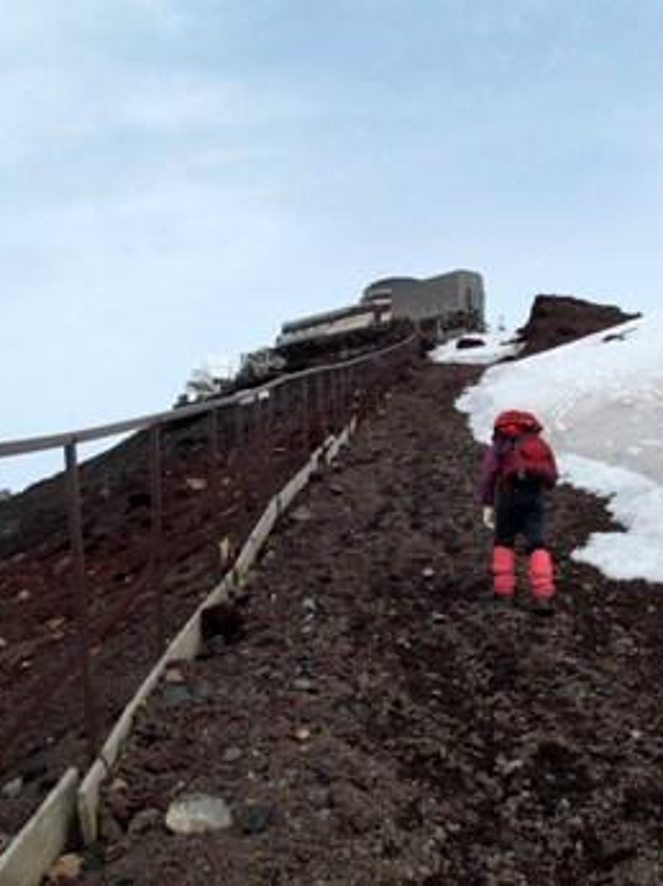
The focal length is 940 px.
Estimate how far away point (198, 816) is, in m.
4.52
